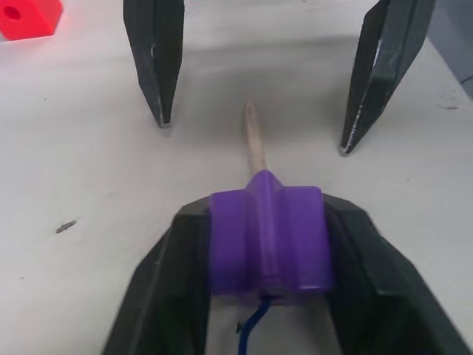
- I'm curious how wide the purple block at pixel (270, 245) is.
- About 0.029 m across.
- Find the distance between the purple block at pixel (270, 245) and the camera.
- It's about 0.067 m away.
